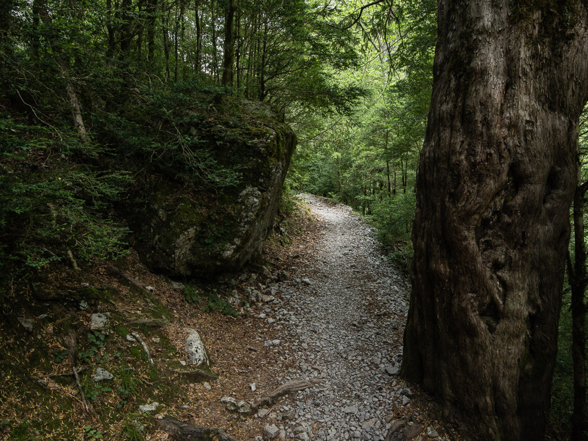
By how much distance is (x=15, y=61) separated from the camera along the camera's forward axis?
3.72 meters

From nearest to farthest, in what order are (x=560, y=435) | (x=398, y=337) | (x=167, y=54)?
(x=560, y=435), (x=398, y=337), (x=167, y=54)

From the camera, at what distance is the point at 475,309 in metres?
3.57

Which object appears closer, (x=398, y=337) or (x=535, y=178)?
(x=535, y=178)

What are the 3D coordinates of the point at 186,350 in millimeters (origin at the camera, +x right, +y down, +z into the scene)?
(-1680, 2067, 4891)

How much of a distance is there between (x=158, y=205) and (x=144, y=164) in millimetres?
886

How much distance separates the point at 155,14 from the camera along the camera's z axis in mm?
4547

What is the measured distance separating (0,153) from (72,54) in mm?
2343

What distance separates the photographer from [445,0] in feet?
13.0

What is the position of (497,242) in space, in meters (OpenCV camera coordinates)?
(2.50, 0.27, 3.53)

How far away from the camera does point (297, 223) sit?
12.8m

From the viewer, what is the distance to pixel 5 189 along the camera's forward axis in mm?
2871

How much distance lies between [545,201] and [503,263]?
93 cm

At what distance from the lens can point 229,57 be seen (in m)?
8.43

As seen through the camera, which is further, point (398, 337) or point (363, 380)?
point (398, 337)

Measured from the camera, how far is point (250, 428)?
4.04 m

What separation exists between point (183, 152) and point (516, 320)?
5.88 m

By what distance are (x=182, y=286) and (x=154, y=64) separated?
15.1ft

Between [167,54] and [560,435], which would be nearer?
[560,435]

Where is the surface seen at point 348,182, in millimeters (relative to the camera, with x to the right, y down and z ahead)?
(4175, -2842, 22200)

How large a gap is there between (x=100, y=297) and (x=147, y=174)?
278 centimetres

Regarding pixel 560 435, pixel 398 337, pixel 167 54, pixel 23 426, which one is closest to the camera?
pixel 23 426

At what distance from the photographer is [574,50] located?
133 inches
